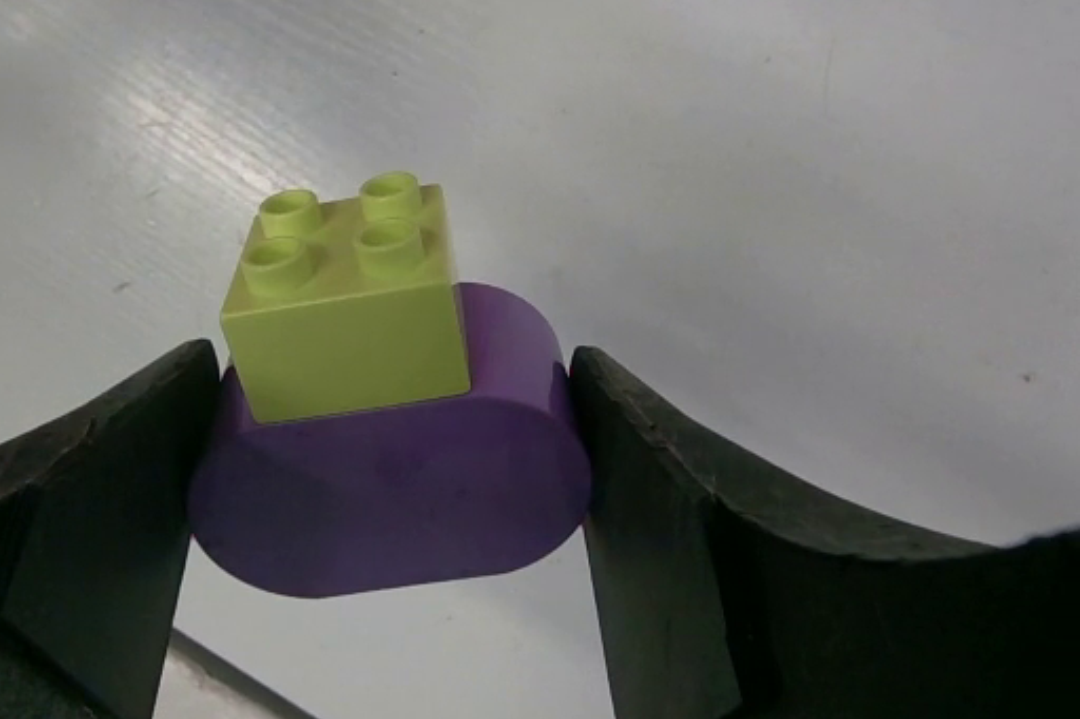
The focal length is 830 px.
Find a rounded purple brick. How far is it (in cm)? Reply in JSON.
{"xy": [463, 486], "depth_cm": 12.5}
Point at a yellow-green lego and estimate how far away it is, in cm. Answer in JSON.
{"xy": [342, 317], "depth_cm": 11.1}
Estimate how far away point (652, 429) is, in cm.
10.1
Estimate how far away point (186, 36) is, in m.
0.270
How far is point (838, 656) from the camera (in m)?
0.055
